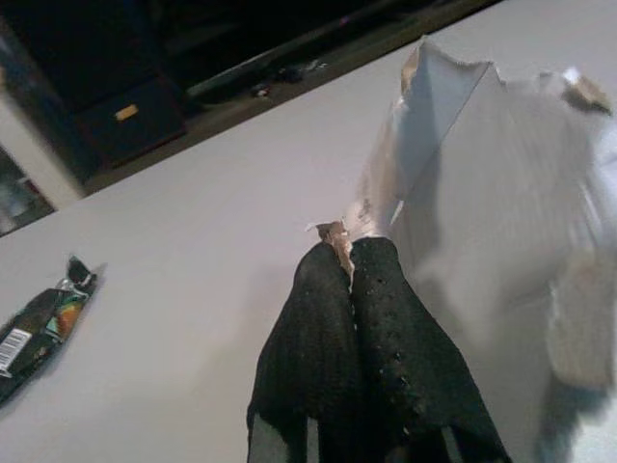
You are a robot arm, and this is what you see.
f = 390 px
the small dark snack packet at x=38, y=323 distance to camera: 23.5 cm.
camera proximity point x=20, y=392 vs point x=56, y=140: Point x=20, y=392.
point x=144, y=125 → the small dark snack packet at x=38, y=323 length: 75.2 cm.
